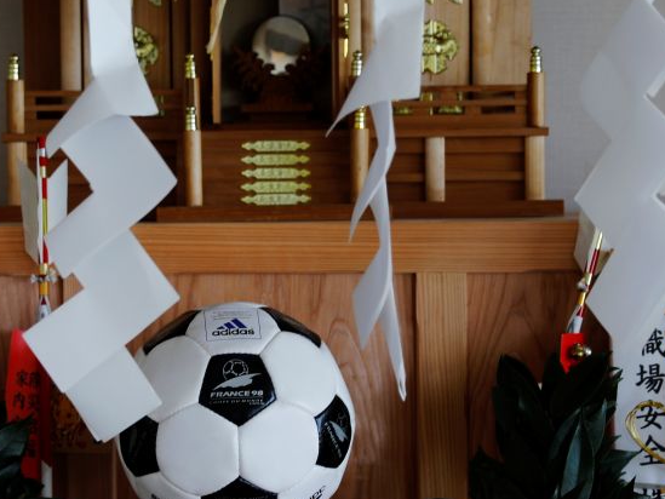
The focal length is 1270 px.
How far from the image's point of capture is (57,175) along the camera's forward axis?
1.39 metres

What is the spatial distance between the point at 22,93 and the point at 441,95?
0.52m

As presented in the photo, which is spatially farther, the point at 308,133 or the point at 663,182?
the point at 308,133

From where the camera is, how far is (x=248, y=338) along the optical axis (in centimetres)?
127

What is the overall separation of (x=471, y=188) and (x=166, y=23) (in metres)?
0.45

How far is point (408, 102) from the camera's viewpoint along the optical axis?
1620 mm

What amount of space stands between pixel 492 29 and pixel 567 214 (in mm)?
268

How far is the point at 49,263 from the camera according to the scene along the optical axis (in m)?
1.45

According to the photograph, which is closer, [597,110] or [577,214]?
[597,110]

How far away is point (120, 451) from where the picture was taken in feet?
4.25

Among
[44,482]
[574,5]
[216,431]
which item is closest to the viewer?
[216,431]

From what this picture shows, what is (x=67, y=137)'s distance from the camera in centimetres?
58

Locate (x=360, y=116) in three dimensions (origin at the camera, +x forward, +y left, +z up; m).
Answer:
(1.53, -0.03, 0.16)

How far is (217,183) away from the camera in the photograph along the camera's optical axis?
156 centimetres

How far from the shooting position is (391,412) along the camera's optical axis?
59.4 inches

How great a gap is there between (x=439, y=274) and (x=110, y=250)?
906mm

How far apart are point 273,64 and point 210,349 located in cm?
50

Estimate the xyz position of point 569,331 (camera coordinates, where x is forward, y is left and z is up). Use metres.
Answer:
(1.45, -0.27, -0.09)

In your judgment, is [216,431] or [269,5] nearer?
[216,431]

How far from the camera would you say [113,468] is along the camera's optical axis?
1.50 m

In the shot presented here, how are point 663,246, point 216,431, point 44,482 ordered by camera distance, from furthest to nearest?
1. point 44,482
2. point 216,431
3. point 663,246

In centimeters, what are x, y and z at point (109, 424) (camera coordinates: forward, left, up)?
(63, 11, -9)

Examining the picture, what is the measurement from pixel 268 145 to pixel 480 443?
1.46ft
